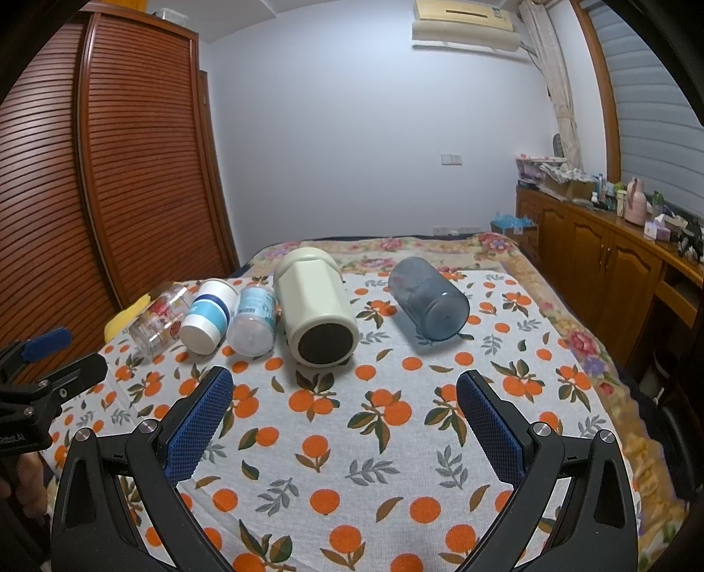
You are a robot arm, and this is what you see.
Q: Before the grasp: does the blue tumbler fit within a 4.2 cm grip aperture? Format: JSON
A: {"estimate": false}
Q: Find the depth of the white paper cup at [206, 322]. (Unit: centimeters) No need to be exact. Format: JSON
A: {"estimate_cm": 29}
